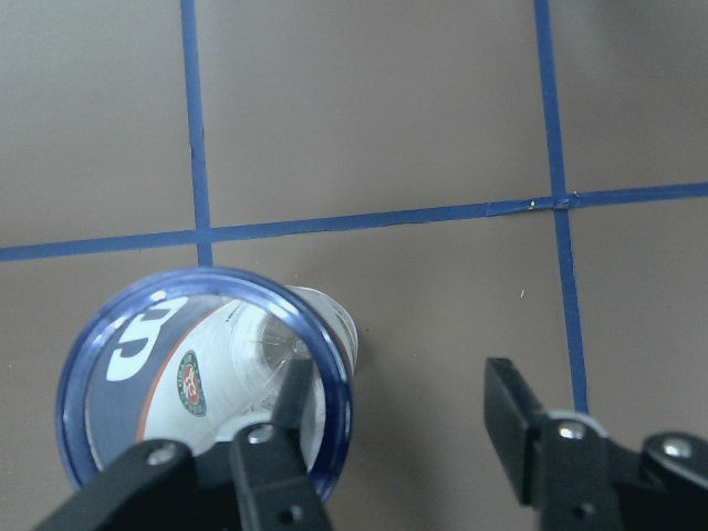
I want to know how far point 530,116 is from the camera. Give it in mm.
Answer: 352 mm, roughly.
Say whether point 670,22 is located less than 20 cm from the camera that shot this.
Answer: nope
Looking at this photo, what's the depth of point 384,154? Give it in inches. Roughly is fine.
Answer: I'd say 14 in.
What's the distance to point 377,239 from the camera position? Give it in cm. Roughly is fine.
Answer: I'd say 35 cm.
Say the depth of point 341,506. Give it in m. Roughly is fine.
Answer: 0.34 m, roughly.
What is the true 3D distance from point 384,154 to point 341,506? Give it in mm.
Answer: Somewhere around 234 mm.
